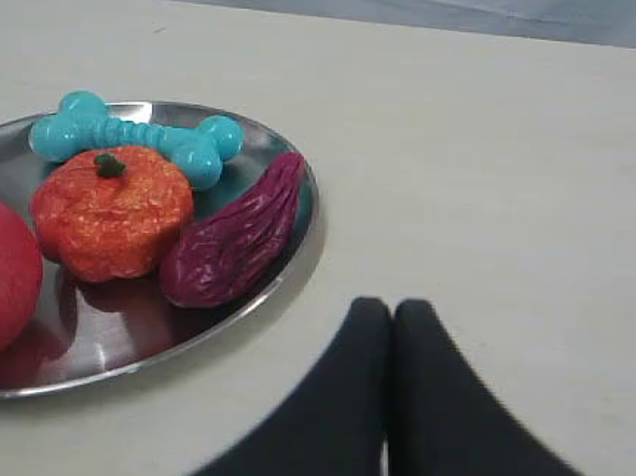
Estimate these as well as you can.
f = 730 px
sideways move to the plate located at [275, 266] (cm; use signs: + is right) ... -5
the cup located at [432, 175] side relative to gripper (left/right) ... Not in frame.
